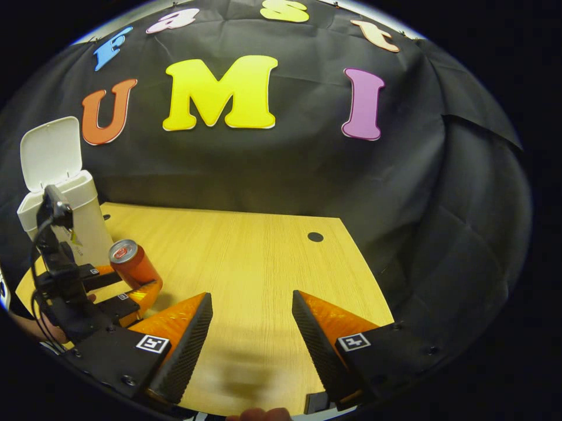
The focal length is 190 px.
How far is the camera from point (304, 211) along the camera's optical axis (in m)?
0.705

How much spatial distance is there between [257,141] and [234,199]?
0.243 meters

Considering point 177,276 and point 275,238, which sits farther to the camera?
point 275,238

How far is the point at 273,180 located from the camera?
0.611 m

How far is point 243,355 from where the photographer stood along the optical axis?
236mm

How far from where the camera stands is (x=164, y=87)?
388 mm

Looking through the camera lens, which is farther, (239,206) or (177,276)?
(239,206)

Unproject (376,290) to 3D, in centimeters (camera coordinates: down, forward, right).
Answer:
(23.9, 42.1, 26.9)

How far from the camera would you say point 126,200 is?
585 millimetres

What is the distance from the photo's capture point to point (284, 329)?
306mm

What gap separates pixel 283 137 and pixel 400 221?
2.137 ft

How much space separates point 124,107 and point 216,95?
355 mm

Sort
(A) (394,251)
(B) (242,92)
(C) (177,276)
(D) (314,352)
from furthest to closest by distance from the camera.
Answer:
(A) (394,251) > (B) (242,92) > (C) (177,276) > (D) (314,352)

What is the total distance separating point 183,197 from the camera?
0.614m

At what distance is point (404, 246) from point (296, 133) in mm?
767

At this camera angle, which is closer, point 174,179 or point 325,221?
point 174,179

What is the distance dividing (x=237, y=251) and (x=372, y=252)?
674 mm

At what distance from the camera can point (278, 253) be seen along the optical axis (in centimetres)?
52.6

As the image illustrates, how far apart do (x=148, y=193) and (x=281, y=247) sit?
543 mm

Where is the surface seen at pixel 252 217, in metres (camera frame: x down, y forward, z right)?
(0.030, 0.681, -0.104)

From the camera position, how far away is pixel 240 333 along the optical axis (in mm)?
282

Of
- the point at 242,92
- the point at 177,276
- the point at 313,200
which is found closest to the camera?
the point at 177,276

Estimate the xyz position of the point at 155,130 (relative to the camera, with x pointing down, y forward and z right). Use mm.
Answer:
(-308, 456, -395)
